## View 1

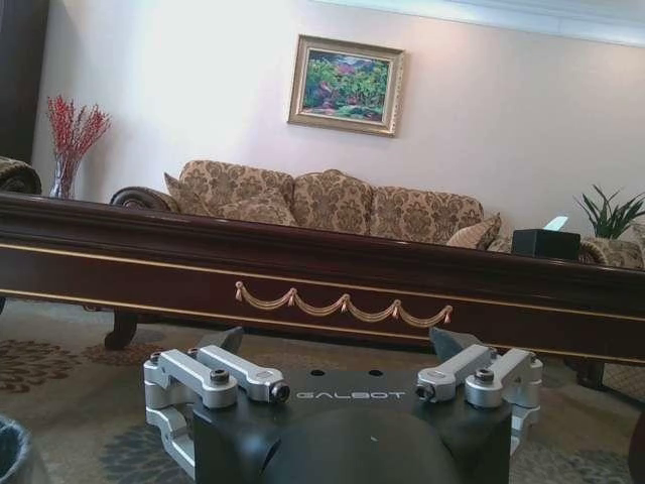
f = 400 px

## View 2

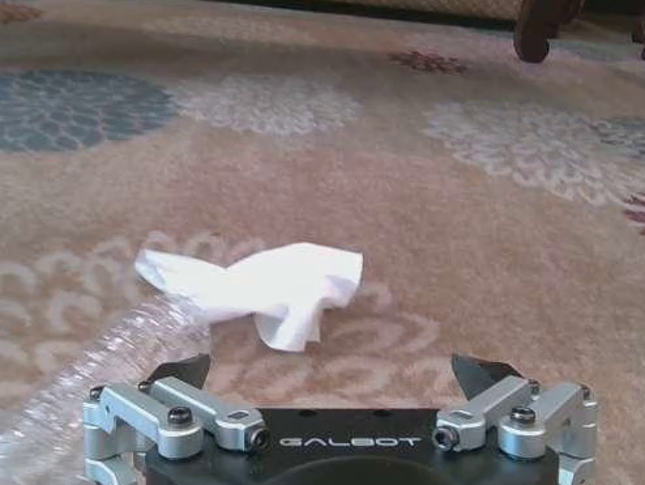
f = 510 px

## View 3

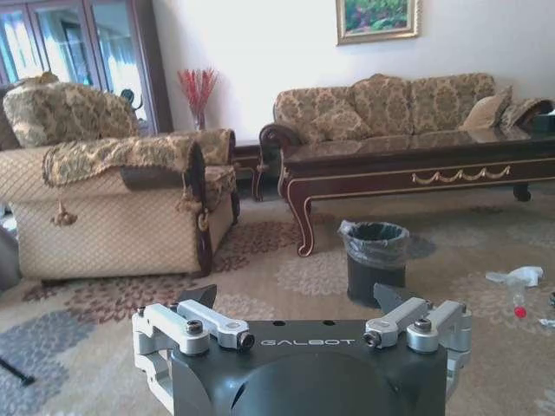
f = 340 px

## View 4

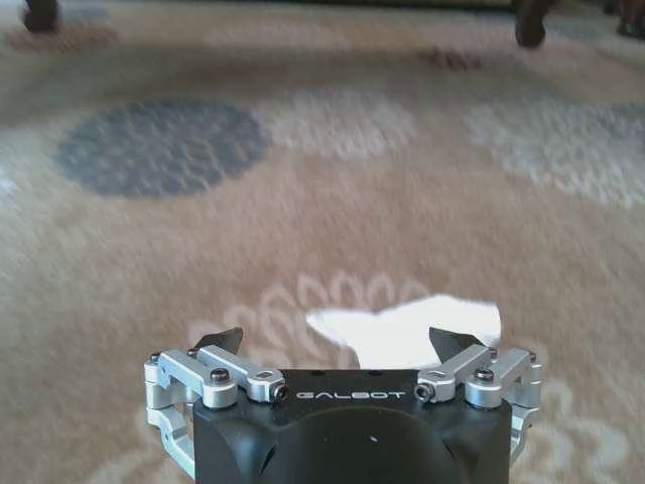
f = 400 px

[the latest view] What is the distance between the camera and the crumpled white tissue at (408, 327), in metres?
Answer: Roughly 0.40 meters.
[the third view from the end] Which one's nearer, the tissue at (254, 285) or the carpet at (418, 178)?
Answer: The tissue.
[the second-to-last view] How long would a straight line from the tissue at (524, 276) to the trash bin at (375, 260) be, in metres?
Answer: Roughly 0.62 meters.
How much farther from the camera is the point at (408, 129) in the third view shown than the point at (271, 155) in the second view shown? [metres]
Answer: 2.47 meters.
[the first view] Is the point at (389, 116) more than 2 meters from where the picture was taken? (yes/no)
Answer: Yes.
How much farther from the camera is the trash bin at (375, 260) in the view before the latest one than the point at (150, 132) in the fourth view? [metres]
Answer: 0.46 meters.
